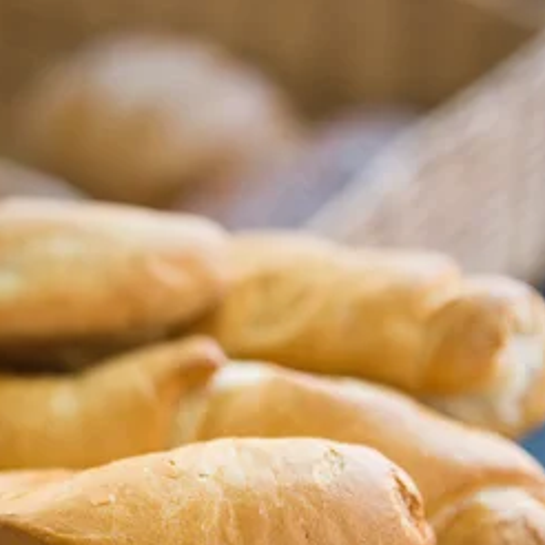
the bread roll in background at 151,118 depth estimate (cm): 116.6
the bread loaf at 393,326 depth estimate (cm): 65.2
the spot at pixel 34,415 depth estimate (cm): 64.7
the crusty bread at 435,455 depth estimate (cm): 61.2
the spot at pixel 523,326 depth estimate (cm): 65.1
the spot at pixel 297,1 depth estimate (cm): 122.6
